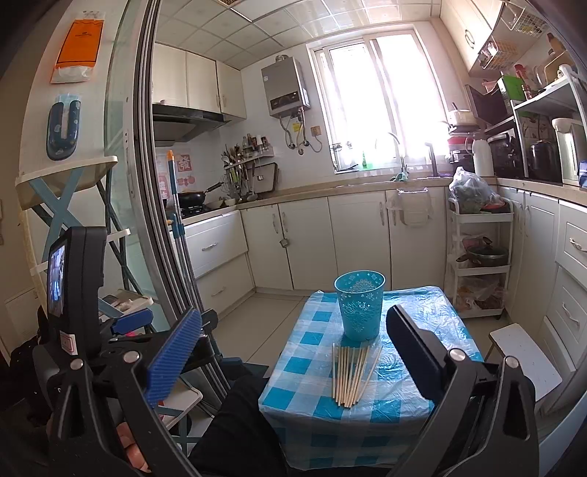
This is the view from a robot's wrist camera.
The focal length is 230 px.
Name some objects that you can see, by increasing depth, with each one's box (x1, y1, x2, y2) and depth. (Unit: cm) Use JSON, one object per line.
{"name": "blue plastic cup", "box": [334, 270, 386, 342], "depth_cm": 48.7}
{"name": "gray plastic bag", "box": [449, 167, 505, 214], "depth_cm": 78.1}
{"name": "black range hood", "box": [152, 103, 228, 147], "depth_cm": 133.8}
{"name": "black frying pan", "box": [178, 182, 223, 209], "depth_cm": 157.0}
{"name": "gray water heater", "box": [261, 55, 310, 118], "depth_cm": 161.5}

